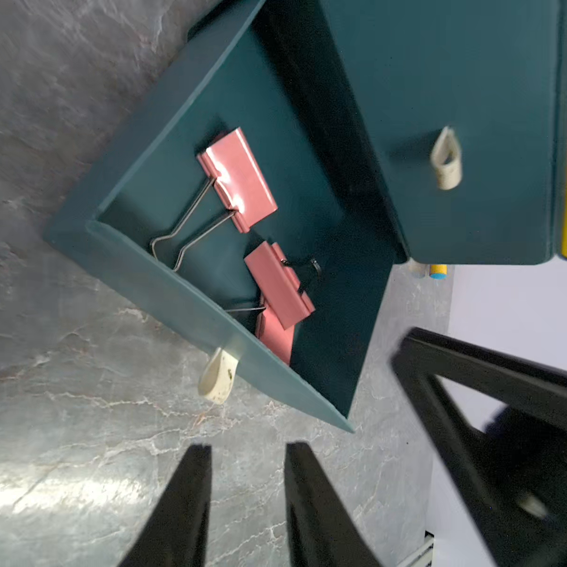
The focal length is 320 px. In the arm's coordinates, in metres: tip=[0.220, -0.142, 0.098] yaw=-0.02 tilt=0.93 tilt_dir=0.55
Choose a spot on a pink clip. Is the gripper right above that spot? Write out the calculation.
Pink clip: at (275, 276)
Spot straight below the gripper: (111, 390)
Offset right in the image: about 0.093 m
Offset up in the image: about 0.049 m
Image right, in the arm's axes = (cos(yaw), sin(yaw)) = (cos(-0.02), sin(-0.02)) = (1.000, -0.020)
Image up, in the arm's axes = (-sin(yaw), cos(yaw)) = (0.020, 1.000)
Move = offset right * image right + offset up * image up = 0.093 * (1.000, -0.020) + 0.049 * (0.020, 1.000) = (0.094, 0.047) m
New position = tip + move = (0.220, -0.142) + (0.094, 0.047) = (0.314, -0.095) m
Distance to move = sqrt(0.094^2 + 0.047^2) = 0.105 m
Lined up (within 0.02 m)? 0.105 >= 0.02, so no
